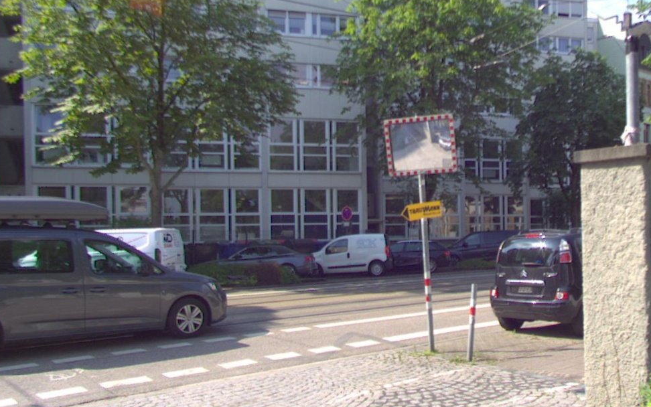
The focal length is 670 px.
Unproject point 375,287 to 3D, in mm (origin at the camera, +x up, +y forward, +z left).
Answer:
(-2239, 18163, -1395)

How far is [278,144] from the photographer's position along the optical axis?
36.7 m

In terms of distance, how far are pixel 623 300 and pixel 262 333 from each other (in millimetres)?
5378

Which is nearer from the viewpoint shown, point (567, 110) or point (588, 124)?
point (588, 124)

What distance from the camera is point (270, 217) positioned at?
35.9 meters

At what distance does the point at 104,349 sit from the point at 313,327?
10.5 feet

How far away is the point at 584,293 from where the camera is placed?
363 inches

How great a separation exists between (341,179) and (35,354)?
92.1ft

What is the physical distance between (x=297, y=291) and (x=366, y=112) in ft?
55.8

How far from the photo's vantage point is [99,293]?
9.32 meters

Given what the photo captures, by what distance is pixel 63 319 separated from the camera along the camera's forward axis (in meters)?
8.99

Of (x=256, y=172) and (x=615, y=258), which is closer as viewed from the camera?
(x=615, y=258)

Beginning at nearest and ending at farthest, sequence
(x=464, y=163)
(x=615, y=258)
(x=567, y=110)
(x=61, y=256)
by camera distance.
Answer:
1. (x=464, y=163)
2. (x=615, y=258)
3. (x=61, y=256)
4. (x=567, y=110)

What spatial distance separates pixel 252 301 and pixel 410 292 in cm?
390

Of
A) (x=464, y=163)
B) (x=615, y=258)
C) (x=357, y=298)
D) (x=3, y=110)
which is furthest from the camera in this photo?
(x=3, y=110)

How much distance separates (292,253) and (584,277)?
15954 millimetres

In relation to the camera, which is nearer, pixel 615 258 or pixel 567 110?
pixel 615 258

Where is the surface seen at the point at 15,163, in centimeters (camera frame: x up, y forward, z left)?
(197, 3653, 1573)

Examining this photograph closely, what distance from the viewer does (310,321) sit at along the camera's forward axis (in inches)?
456

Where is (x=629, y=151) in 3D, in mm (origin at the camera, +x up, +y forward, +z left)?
(2906, 36456, -17324)

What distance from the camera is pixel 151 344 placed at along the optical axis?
31.5 feet

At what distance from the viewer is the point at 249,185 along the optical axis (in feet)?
124

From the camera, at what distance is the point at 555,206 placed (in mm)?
45799
